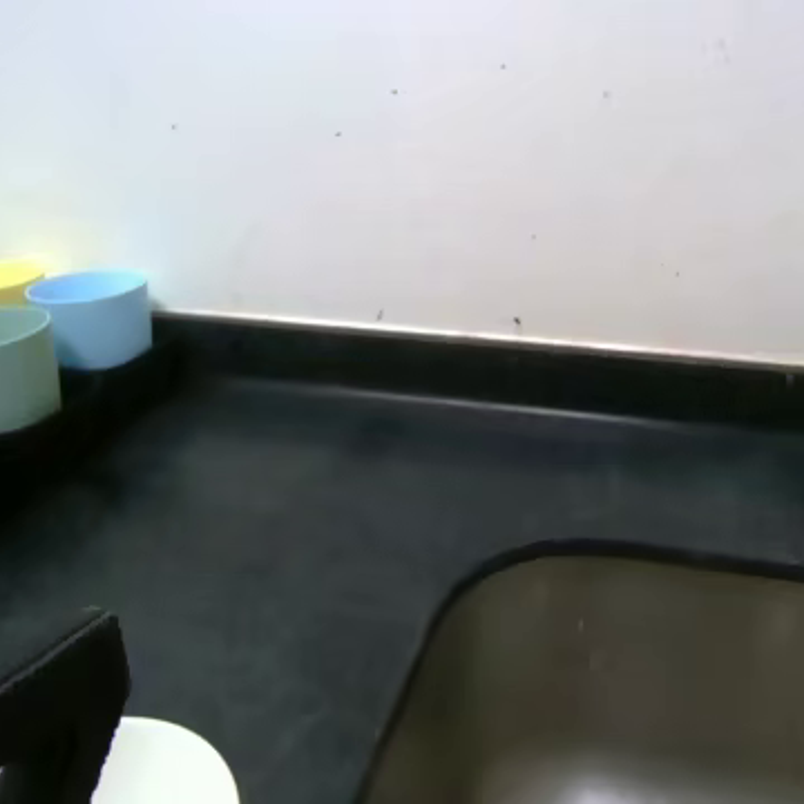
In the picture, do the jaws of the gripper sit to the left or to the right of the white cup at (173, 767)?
right

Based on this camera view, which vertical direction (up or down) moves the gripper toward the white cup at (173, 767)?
down

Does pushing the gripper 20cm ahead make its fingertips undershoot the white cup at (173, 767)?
no

